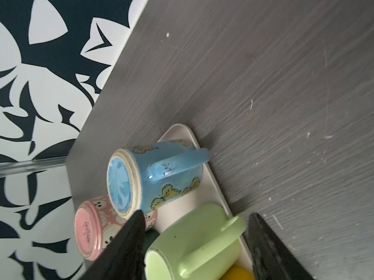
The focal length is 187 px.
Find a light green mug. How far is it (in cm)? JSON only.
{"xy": [196, 238], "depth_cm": 21.4}
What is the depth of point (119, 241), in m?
0.07
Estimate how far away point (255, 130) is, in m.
0.24
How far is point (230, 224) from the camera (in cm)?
22.0
